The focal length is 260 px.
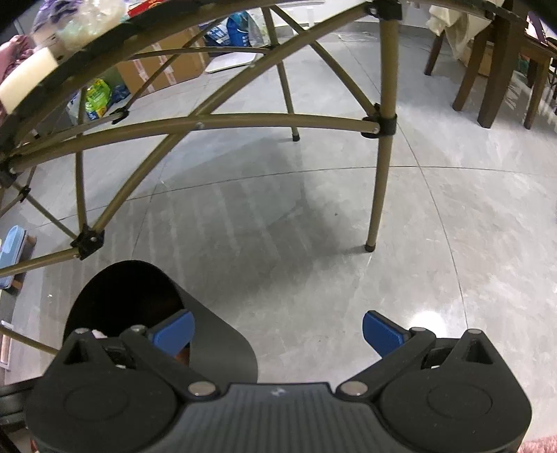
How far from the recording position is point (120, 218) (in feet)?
2.405

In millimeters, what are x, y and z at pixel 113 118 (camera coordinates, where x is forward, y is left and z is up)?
(419, 359, 287)

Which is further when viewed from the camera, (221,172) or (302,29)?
(221,172)

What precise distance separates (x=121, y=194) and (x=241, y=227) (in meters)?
0.390

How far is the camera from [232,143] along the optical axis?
798mm

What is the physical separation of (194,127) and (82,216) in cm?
21.6

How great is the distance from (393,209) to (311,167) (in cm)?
25.1

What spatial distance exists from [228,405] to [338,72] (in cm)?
38.3

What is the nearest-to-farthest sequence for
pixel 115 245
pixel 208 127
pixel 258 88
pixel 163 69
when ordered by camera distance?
pixel 208 127, pixel 163 69, pixel 115 245, pixel 258 88

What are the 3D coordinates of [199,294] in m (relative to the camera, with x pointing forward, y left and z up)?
(0.554, 0.178, -0.095)

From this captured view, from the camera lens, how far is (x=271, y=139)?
768 mm

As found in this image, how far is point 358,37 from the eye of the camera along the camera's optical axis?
1.251 metres

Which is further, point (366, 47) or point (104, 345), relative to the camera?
point (366, 47)

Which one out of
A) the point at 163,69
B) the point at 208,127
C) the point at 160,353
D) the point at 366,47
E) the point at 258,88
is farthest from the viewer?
the point at 366,47

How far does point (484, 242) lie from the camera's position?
0.484 metres

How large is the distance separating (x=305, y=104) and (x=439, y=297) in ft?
2.582

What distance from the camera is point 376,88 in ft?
2.814

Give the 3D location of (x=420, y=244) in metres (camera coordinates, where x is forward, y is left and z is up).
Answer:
(0.517, -0.313, 0.017)

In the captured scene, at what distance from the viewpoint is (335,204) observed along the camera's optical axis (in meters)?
0.605

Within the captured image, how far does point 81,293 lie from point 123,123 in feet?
4.409

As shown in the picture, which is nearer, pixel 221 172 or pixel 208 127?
pixel 208 127

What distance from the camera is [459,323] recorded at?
0.418 metres

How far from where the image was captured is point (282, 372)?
44.7 centimetres
